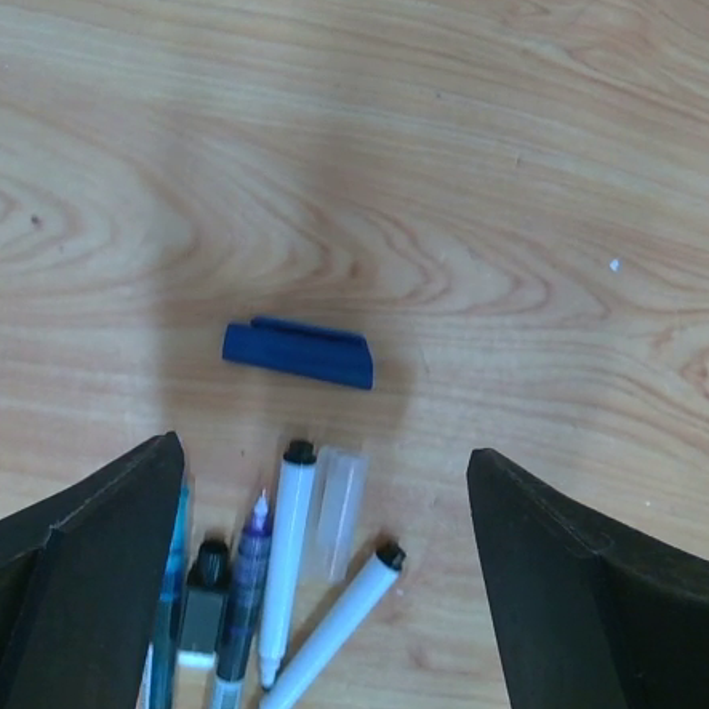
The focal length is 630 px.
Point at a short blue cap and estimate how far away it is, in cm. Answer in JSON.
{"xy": [327, 354], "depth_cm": 17.0}
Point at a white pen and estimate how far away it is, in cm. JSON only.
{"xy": [295, 485], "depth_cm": 17.9}
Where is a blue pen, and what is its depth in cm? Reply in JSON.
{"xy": [157, 693], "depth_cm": 19.8}
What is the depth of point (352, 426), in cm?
18.5
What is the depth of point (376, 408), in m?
0.184
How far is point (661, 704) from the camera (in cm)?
6.4
